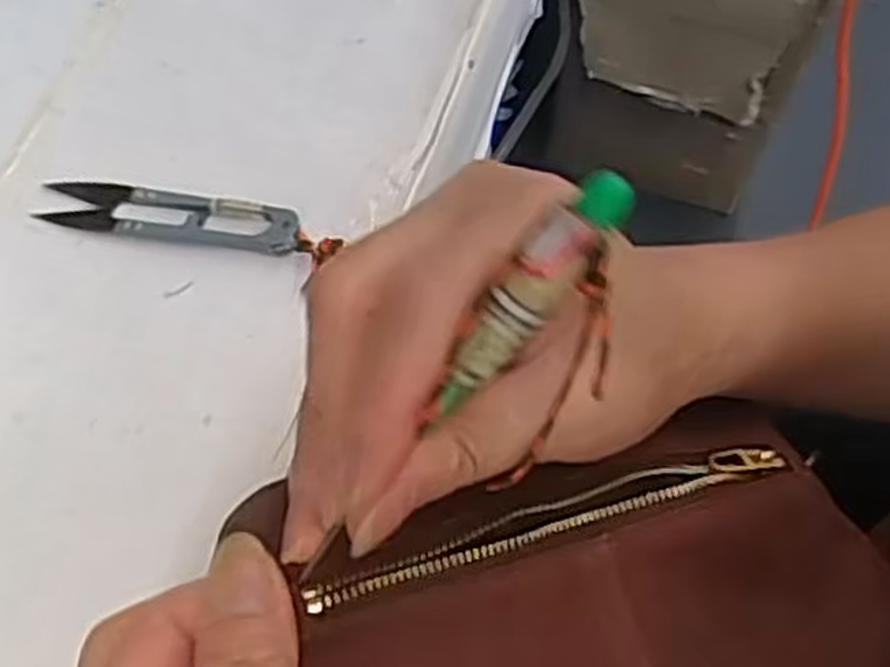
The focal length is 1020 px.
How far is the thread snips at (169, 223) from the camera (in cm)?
38.6
